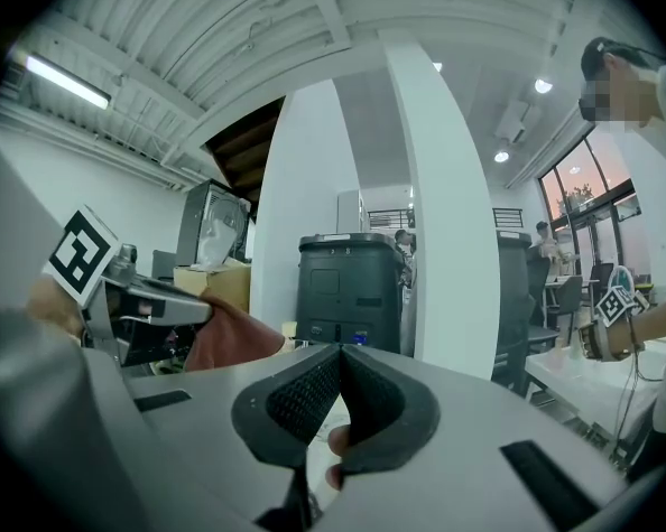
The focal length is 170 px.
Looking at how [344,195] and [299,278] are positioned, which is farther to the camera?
[344,195]

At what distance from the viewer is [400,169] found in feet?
16.13

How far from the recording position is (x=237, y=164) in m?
1.86

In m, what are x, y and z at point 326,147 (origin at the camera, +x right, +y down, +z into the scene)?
(-0.081, -1.348, 1.672)

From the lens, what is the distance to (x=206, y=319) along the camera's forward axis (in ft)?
0.59

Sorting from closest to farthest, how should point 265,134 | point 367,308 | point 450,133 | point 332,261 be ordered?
point 450,133, point 367,308, point 332,261, point 265,134

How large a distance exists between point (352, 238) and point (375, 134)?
15.291 feet

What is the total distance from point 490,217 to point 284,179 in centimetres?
110.4

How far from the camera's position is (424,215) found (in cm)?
41.6

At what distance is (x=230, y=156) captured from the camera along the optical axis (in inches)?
72.74

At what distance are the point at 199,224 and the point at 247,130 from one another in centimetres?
120.1

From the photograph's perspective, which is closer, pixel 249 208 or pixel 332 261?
pixel 332 261

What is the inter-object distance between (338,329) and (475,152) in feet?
2.94

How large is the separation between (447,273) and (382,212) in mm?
5725

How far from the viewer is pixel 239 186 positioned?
209.5 cm

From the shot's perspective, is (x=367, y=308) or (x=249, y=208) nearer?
(x=367, y=308)

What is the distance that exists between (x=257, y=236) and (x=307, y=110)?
131.4 cm

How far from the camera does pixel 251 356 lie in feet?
0.66

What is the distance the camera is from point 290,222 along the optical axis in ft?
3.68

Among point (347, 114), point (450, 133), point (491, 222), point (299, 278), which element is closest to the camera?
point (491, 222)

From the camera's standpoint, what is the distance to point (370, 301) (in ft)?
2.51

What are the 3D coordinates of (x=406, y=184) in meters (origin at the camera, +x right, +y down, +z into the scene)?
(2.669, -2.990, 5.452)

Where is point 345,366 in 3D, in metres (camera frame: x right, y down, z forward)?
(0.008, 0.066, 0.100)
